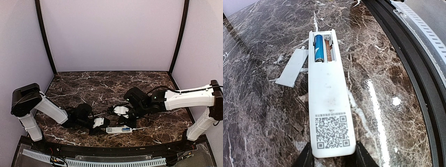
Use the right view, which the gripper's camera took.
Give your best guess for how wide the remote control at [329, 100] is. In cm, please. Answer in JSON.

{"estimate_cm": 3.3}

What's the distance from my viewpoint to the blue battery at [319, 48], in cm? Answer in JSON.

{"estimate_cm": 12.8}

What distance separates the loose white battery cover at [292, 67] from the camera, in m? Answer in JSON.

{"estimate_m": 0.149}

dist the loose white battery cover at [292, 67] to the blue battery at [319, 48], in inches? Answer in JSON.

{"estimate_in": 1.8}

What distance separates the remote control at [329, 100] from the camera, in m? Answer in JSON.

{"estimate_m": 0.098}

